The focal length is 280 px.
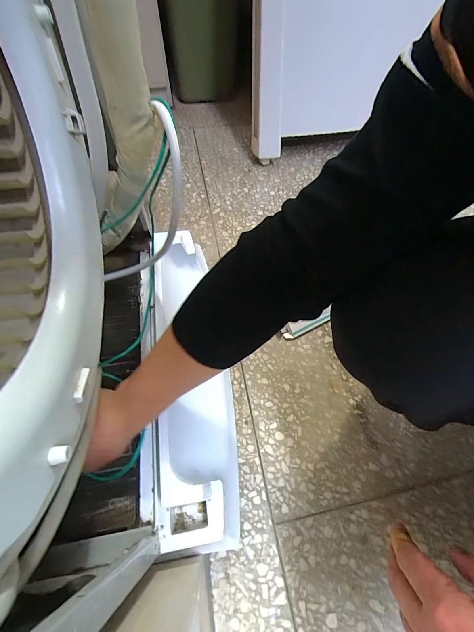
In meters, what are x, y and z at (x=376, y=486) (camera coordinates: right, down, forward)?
(0.205, 0.251, 0.417)

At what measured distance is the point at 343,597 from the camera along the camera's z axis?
35.9 centimetres

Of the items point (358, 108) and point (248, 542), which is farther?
point (358, 108)

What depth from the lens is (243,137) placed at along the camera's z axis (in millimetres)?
855

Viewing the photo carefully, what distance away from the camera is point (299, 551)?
1.246 feet

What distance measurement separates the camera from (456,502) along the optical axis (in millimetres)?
412

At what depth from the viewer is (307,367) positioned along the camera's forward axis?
0.506 meters

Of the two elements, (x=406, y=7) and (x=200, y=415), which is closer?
(x=200, y=415)

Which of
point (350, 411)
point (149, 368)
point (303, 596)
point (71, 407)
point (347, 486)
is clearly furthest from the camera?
point (350, 411)

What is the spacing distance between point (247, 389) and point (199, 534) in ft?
0.714

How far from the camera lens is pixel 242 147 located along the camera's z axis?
839mm

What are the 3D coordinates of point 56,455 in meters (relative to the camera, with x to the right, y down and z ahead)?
(-0.102, 0.079, 0.161)

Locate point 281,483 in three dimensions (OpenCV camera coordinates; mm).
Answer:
(66, 247, 419)

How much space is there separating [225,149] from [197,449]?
810 mm

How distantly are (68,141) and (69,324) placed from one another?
0.162m

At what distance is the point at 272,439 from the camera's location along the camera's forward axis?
448 millimetres

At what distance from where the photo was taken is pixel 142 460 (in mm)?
365

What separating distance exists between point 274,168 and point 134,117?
586mm

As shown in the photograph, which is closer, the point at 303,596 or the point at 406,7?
the point at 303,596

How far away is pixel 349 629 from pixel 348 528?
0.100 m

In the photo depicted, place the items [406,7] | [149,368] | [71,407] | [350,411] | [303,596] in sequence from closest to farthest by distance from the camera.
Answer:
[71,407] < [149,368] < [303,596] < [350,411] < [406,7]

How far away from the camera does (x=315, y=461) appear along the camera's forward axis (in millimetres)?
434

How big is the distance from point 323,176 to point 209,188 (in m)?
0.587
